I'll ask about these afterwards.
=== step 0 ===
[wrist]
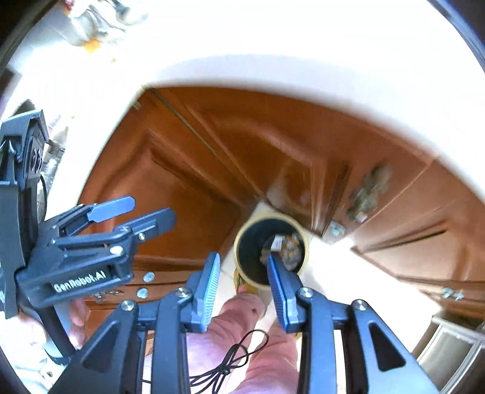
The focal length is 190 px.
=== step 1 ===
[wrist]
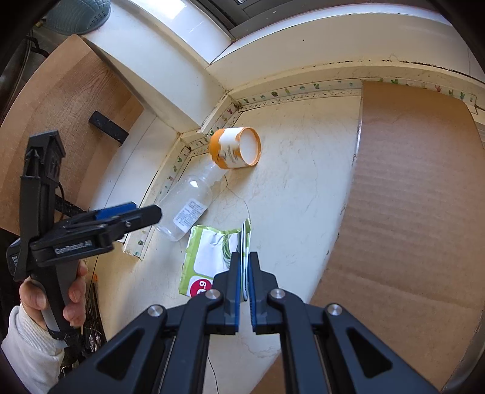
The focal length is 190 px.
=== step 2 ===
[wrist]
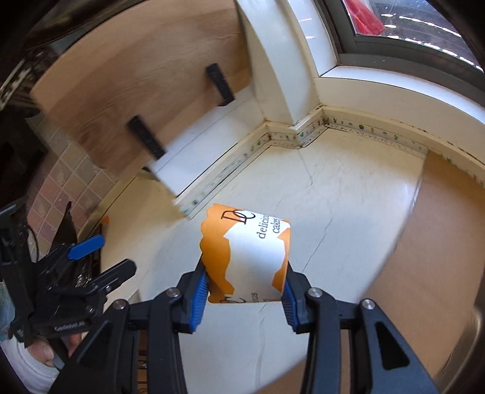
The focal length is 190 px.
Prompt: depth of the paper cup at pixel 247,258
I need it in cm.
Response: 9.0 cm

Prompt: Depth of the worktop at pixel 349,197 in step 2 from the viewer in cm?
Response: 23.7 cm

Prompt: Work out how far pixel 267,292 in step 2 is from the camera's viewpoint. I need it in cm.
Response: 9.5 cm

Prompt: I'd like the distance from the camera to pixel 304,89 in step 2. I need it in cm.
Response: 30.4 cm

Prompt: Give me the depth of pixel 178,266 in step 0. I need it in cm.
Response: 56.0 cm

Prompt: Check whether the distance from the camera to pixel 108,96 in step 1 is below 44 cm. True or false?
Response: true

